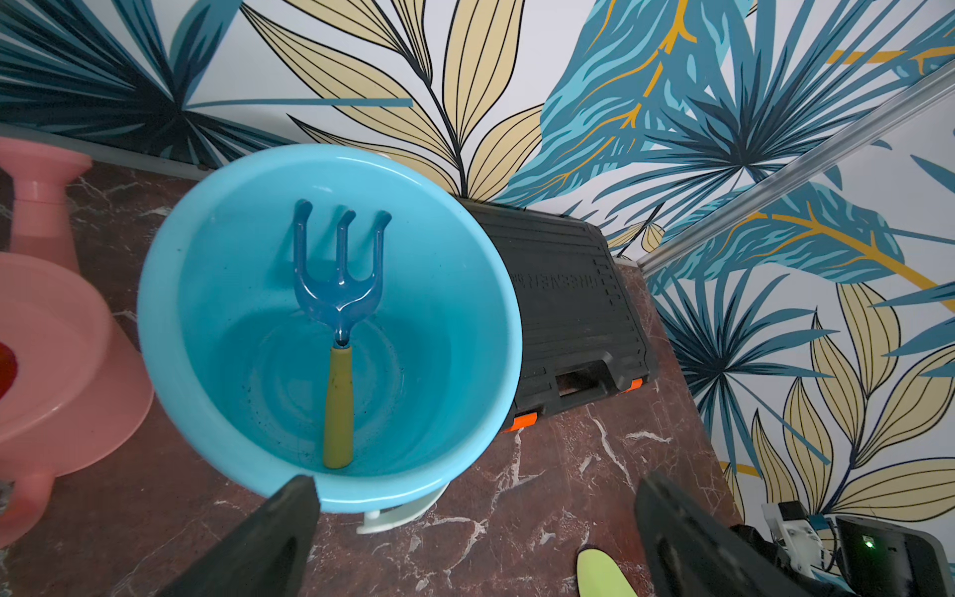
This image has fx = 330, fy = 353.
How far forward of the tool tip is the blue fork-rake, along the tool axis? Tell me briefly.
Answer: 7.1 inches ahead.
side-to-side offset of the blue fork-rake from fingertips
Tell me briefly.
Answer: Best guess: 4.4 inches to the left.
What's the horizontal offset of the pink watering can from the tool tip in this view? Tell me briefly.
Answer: 7.8 inches to the left or so.
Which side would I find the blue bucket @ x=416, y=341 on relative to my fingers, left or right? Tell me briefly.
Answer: That's left.
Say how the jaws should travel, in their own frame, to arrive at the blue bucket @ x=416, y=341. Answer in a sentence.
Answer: It's 2.5 inches to the left, 4.5 inches down and 9.4 inches forward in the gripper's frame.
